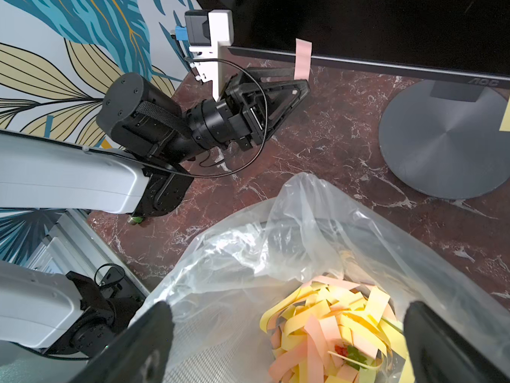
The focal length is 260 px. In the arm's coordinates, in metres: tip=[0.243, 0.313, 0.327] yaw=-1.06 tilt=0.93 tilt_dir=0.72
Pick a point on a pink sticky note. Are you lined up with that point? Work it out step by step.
Pink sticky note: at (302, 68)
Going straight down, the gripper lands at: (341, 302)
Error right in the picture ≈ -0.019 m
Error up in the picture ≈ 0.242 m
Picture right, in the arm's axes = (cos(yaw), sin(yaw)) = (cos(-1.06), sin(-1.06)) = (0.489, -0.872)
Picture up, in the arm's axes = (-sin(yaw), cos(yaw)) = (0.872, 0.489)
Move = error right * picture right + error up * picture up = -0.019 * (0.489, -0.872) + 0.242 * (0.872, 0.489) = (0.202, 0.135) m
New position = tip + move = (0.243, 0.313) + (0.202, 0.135) = (0.445, 0.448) m
Distance to move = sqrt(0.202^2 + 0.135^2) = 0.243 m
Lined up (within 0.02 m)? 0.243 >= 0.02, so no
